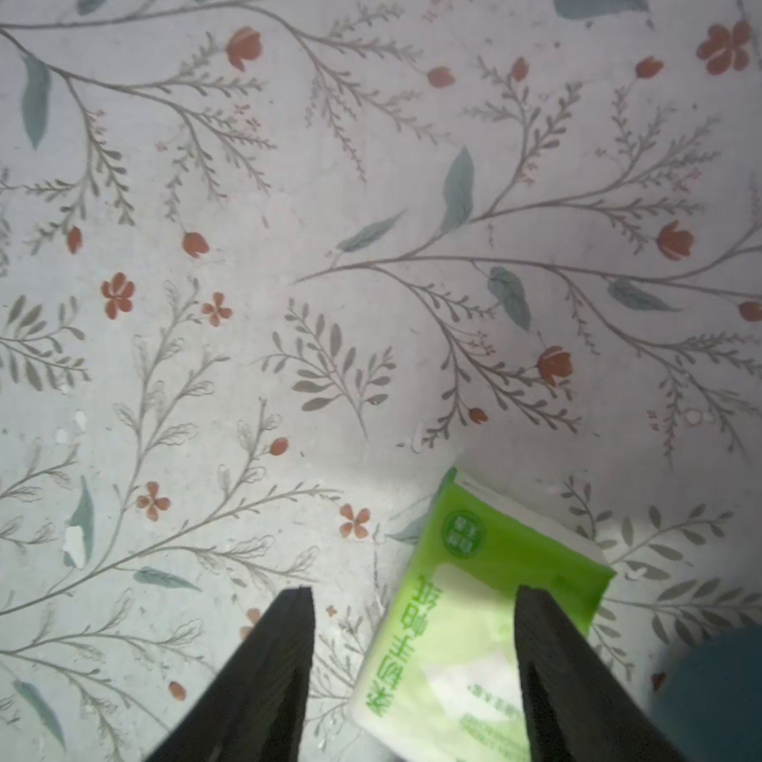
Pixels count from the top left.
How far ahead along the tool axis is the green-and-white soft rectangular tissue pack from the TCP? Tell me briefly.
0.7 cm more.
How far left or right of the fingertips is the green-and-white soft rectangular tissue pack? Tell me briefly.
Best guess: 0.6 cm to the right.
